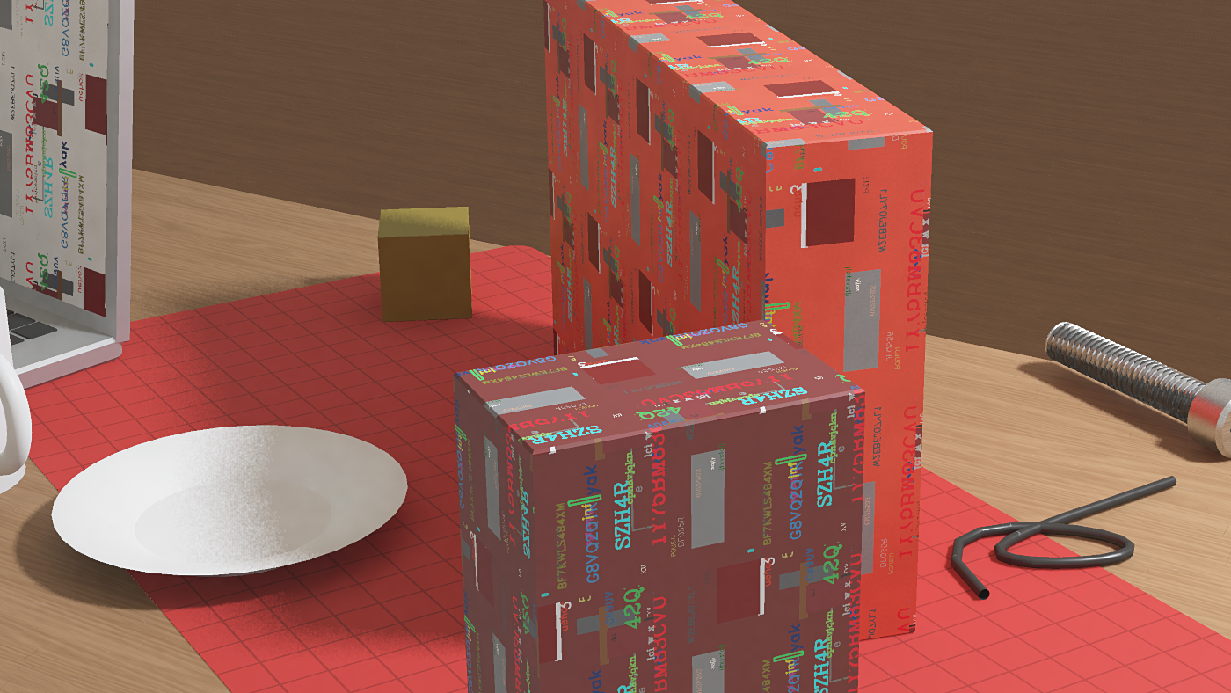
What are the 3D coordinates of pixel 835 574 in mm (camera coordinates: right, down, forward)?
(60, 62, 606)

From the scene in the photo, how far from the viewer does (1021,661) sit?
80.5 cm

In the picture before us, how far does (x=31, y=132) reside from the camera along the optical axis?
111.5 centimetres

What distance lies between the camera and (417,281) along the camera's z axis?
1134mm

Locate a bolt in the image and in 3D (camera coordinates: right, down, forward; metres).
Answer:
(1148,382), at (0.238, 0.016, 0.997)

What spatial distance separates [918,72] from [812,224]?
11.982ft

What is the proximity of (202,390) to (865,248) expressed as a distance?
0.41 meters

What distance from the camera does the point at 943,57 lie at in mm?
4444

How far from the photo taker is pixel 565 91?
100.0 centimetres

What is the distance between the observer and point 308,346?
1.11m

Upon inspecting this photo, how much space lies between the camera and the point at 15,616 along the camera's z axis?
33.53 inches

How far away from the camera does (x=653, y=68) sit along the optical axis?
86.0 cm

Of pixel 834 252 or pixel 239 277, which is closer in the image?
pixel 834 252

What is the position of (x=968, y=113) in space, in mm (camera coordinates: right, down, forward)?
(640, -421, 4054)

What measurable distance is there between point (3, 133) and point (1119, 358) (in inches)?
22.13

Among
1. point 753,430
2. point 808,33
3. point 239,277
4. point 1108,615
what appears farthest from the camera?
point 808,33

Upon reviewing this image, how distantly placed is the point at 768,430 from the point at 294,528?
1.225 ft

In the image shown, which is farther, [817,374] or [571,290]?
[571,290]
